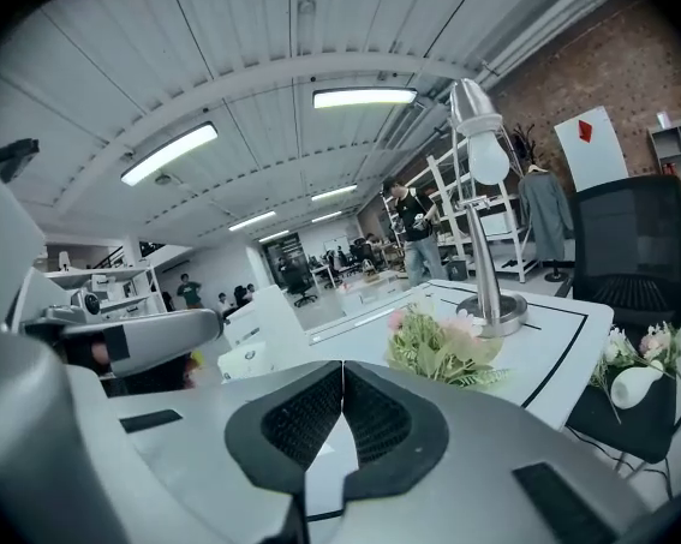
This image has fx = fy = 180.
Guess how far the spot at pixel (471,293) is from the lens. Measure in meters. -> 0.431 m.
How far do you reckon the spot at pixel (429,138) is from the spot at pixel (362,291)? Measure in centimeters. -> 301.1 cm.
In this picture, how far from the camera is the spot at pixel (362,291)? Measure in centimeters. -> 253.8 cm.
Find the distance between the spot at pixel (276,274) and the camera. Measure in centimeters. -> 448.3 cm.
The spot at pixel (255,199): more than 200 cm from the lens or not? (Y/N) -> Y.
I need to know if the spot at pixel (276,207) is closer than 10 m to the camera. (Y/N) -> Y.
